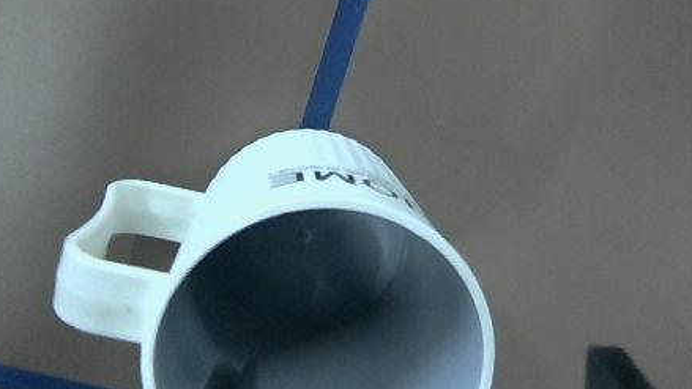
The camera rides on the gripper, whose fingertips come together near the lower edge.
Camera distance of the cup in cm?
27.5 centimetres
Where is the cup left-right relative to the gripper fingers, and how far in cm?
3.1 centimetres left
